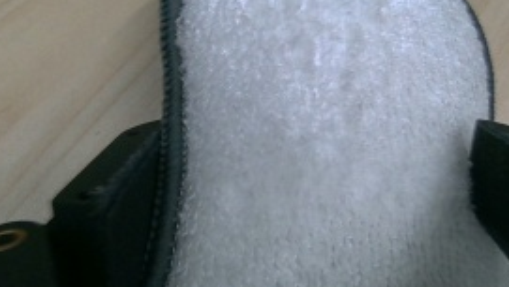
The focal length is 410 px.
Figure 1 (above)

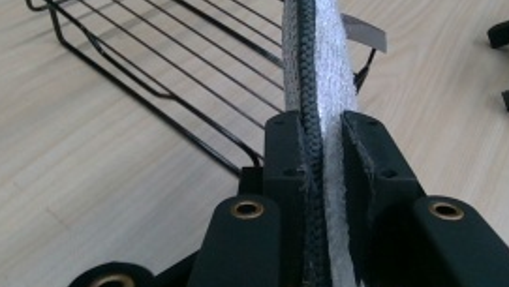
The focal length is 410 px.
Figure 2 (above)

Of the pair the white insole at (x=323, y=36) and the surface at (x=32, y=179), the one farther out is the surface at (x=32, y=179).
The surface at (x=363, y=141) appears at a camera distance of 0.090 m.
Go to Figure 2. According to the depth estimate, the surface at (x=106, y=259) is 0.219 m from the camera.
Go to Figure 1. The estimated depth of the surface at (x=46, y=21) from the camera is 0.125 m.
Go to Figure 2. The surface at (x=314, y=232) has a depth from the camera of 0.087 m.
